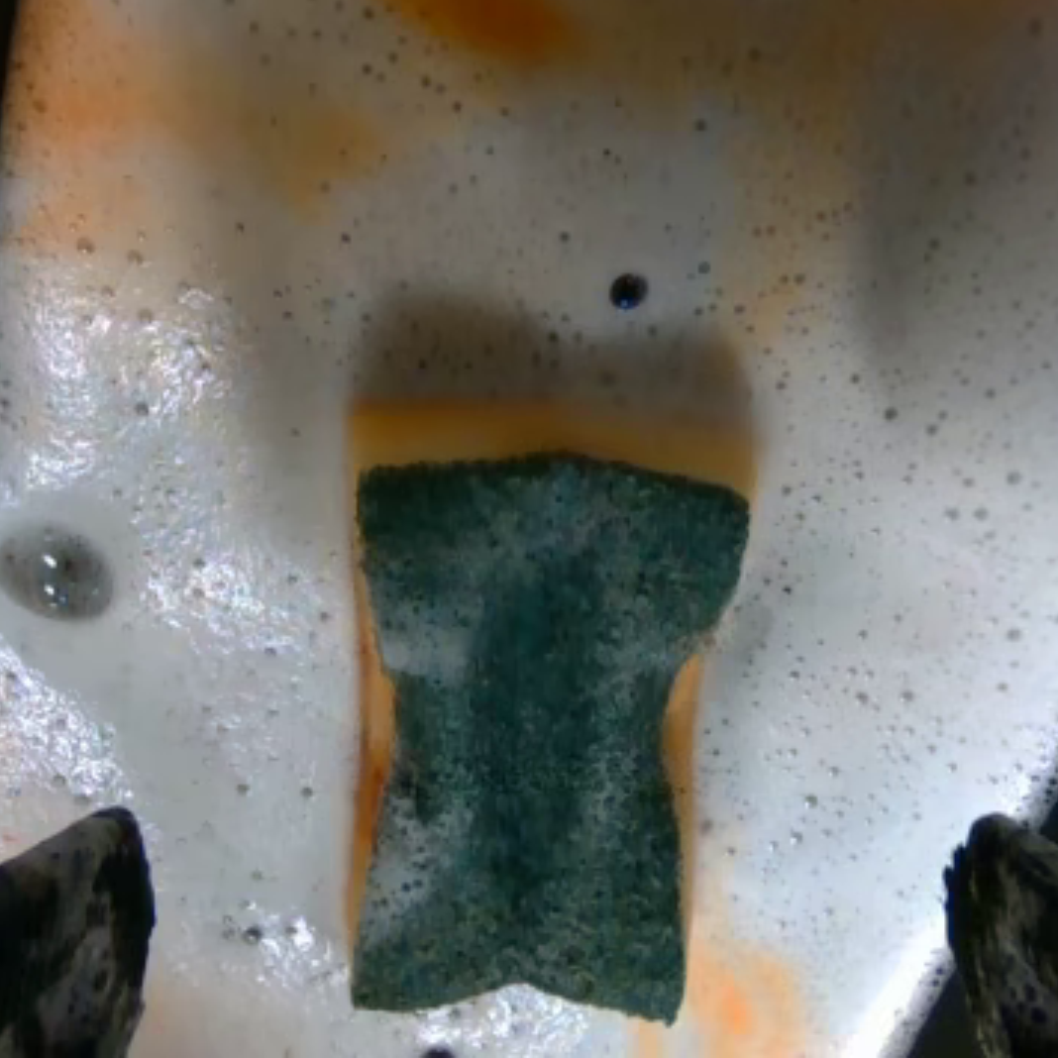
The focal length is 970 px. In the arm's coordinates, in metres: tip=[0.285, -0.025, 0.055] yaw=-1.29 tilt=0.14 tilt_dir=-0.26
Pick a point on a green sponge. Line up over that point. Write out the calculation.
Green sponge: at (545, 729)
Spot straight below the gripper: (524, 683)
Offset right in the picture ≈ 0.003 m
Offset up in the picture ≈ -0.007 m
Picture right, in the arm's axes = (cos(yaw), sin(yaw)) = (cos(-1.29), sin(-1.29)) = (0.277, -0.961)
Picture up, in the arm's axes = (-sin(yaw), cos(yaw)) = (0.961, 0.277)
Move = offset right × picture right + offset up × picture up = 0.003 × (0.277, -0.961) + (-0.007) × (0.961, 0.277) = (-0.006, -0.005) m
Target = tip + move = (0.285, -0.025) + (-0.006, -0.005) = (0.279, -0.030) m
Distance to move = √((-0.006)² + (-0.005)²) = 0.008 m
Already lined up (within 0.02 m)? 0.008 < 0.02, so yes
